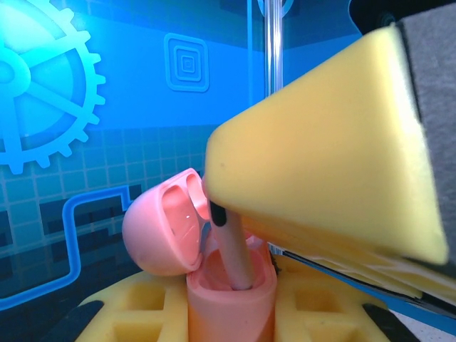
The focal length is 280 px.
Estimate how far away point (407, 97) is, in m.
0.04
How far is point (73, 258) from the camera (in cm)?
47.7
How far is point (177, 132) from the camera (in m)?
0.60
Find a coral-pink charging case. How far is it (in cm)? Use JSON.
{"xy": [165, 220], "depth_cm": 6.1}
